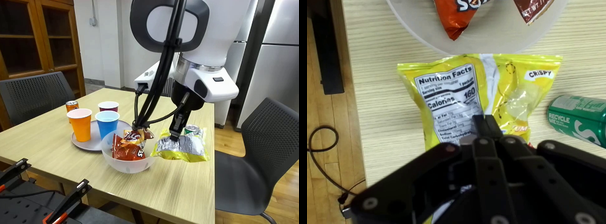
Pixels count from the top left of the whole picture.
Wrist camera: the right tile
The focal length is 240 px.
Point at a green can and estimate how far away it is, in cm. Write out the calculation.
Pixel: (585, 117)
Endpoints: (593, 143), (599, 98)
Apparent size = sqrt((599 - 593)^2 + (143 - 98)^2) = 45 px
Physical size ≈ 5.4 cm
Distance from the camera = focal length * physical size / apparent size = 240 * 5.4 / 45 = 28.8 cm
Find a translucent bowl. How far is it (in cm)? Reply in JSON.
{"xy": [483, 44], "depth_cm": 30.6}
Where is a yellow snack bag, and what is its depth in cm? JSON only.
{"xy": [454, 88], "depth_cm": 16.2}
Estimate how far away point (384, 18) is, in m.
0.290
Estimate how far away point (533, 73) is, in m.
0.169
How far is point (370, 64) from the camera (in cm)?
29.6
